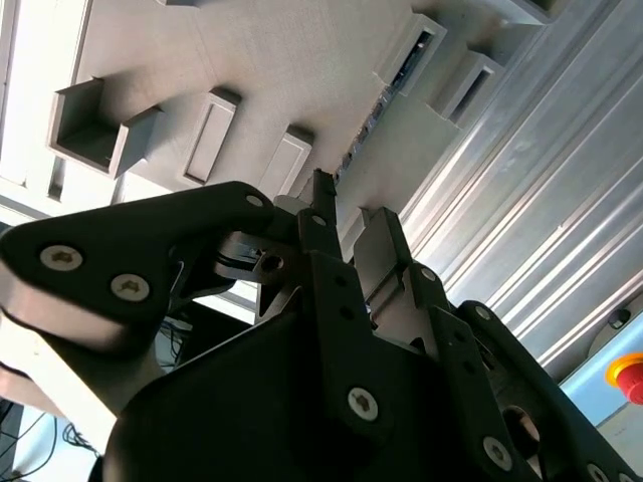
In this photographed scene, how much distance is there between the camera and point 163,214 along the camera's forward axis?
0.304 feet

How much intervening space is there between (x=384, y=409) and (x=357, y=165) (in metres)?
0.193

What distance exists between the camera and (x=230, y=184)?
116mm

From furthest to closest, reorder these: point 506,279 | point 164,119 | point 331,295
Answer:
point 506,279 > point 164,119 > point 331,295

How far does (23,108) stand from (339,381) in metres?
0.272

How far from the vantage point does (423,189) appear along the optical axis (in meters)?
0.259

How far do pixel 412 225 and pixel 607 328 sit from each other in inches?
7.02

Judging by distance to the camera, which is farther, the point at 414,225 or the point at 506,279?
the point at 506,279

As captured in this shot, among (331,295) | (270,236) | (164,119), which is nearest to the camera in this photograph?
(331,295)

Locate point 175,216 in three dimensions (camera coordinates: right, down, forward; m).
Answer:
(-0.034, -0.005, 0.094)

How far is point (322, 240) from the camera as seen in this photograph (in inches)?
4.48

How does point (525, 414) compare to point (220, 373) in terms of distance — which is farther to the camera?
point (525, 414)

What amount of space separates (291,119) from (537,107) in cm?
14.4

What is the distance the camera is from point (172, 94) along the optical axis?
22.7 centimetres

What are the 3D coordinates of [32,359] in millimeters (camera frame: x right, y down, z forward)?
(-52, 22, 71)

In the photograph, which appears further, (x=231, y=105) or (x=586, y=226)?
(x=586, y=226)

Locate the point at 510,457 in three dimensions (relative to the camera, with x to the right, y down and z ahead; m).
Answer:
(0.034, 0.039, 0.070)

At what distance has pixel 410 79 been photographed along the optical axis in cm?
19.9

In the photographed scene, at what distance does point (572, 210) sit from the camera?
26.5 cm

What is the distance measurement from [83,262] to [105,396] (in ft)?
0.079

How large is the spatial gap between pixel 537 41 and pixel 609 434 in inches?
12.70

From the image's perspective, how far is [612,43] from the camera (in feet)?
0.702

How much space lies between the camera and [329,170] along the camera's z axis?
9.73 inches
